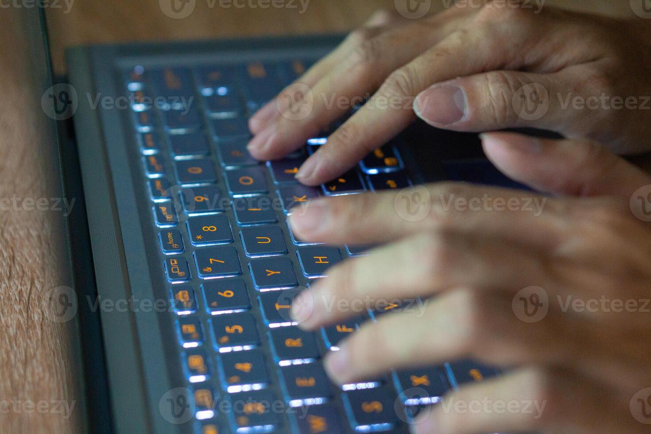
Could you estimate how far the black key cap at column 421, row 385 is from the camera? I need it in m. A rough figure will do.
about 0.30 meters
